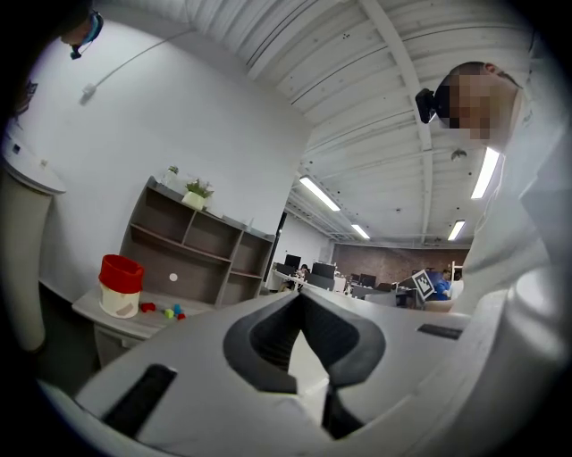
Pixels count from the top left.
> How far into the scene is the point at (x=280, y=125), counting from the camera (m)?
1.225 m.
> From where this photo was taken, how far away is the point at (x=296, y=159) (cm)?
136.7 cm.
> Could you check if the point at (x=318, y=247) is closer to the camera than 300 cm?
No.
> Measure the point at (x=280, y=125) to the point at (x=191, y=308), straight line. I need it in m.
1.735 m.
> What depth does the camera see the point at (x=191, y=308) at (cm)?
62.3 cm.
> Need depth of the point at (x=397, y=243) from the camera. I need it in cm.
411.2 cm.
